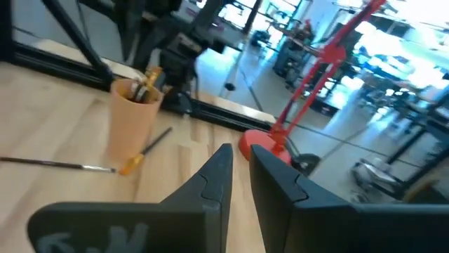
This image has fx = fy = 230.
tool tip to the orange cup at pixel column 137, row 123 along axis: 246 millimetres
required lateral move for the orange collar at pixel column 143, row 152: left
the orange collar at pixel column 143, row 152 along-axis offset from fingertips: 299 millimetres
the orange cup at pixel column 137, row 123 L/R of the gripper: left
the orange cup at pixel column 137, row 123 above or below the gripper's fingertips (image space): above
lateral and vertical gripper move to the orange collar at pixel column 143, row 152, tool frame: left 165 millimetres / down 143 millimetres
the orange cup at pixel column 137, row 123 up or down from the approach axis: down
